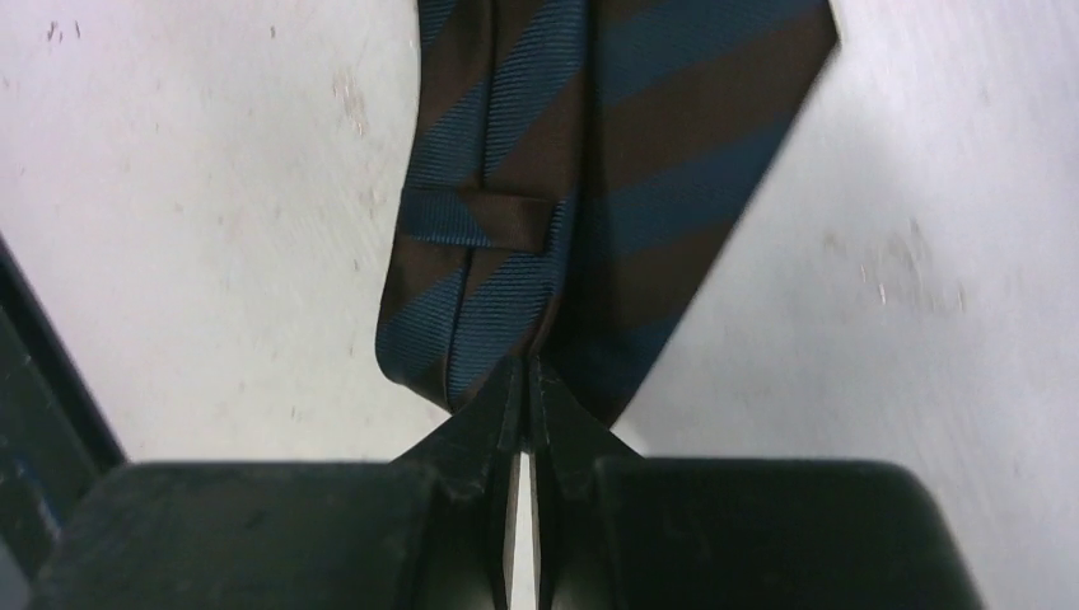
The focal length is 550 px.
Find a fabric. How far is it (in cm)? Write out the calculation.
Pixel: (608, 107)
Opposite edges: (407, 176), (737, 218)
Size in the image = sqrt((737 - 407)^2 + (218 - 176)^2) = 333 px
Real size ≈ 10.1 cm
Distance from the camera = focal length * real size / size in the image = 550 * 10.1 / 333 = 16.7 cm
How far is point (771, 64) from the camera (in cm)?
13.7
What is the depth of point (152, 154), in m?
0.23
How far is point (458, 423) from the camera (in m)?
0.10
